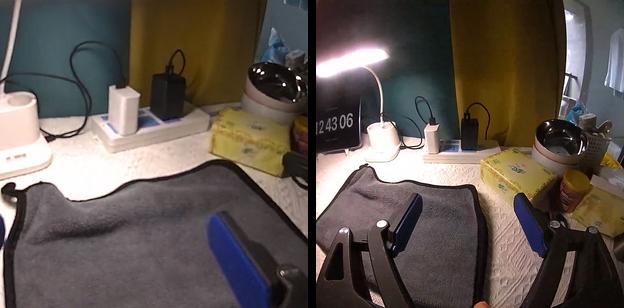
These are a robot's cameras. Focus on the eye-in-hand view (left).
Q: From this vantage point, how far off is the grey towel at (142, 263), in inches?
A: 8.9 inches from the camera.
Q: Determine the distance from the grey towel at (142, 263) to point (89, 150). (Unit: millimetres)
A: Roughly 197 millimetres in a straight line.
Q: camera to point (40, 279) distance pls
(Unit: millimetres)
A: Somewhere near 193 millimetres.
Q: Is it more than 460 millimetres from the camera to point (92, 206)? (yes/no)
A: No
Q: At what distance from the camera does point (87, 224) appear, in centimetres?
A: Depth: 24.2 centimetres.
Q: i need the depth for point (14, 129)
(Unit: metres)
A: Roughly 0.319 metres.
